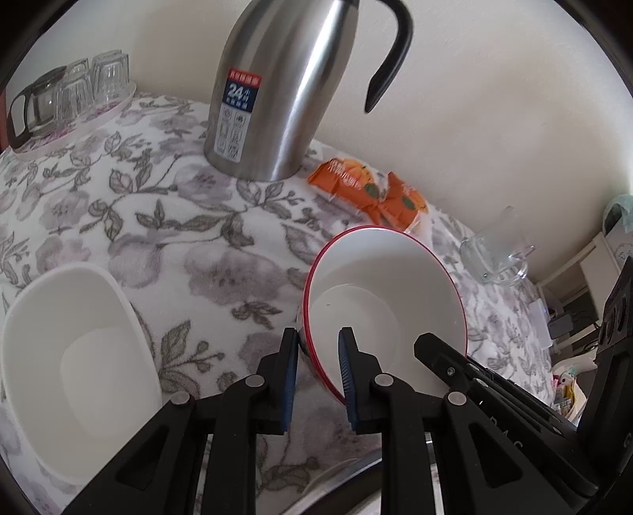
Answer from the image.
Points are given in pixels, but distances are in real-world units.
Prompt: need distance the spot at pixel x=324, y=217 to the spot at pixel x=252, y=166
Response: 9.6 cm.

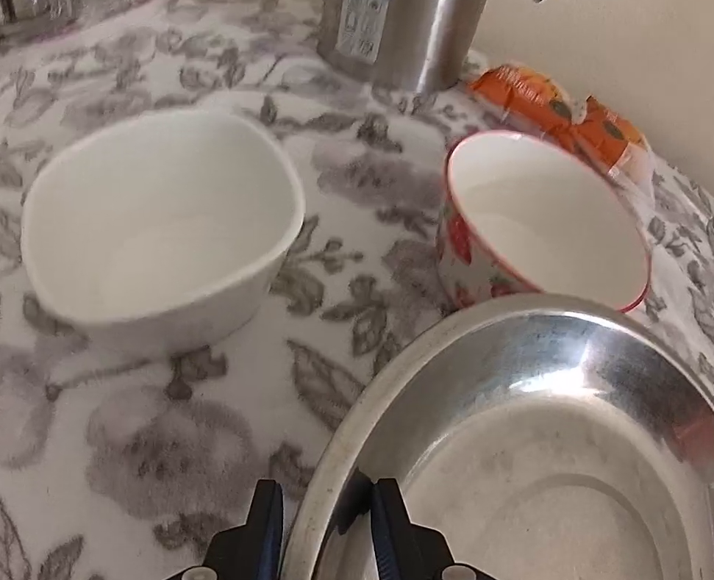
Prompt: need distance the spot at pixel x=261, y=302 to the spot at pixel x=324, y=52
Response: 25.6 cm.

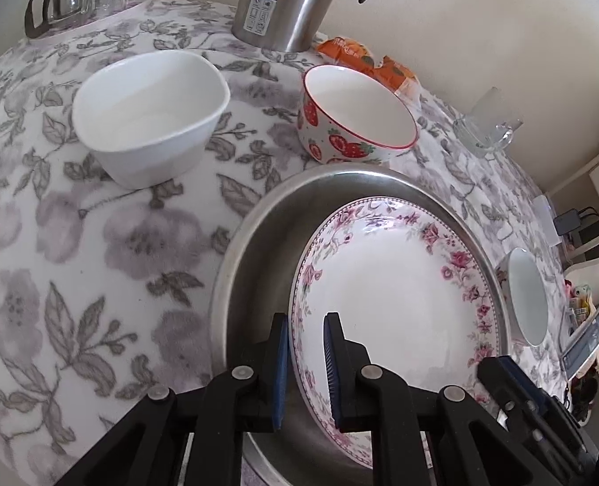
Prompt: need distance the spot at pixel x=532, y=235 to the spot at pixel x=120, y=92
Response: 63.4 cm.

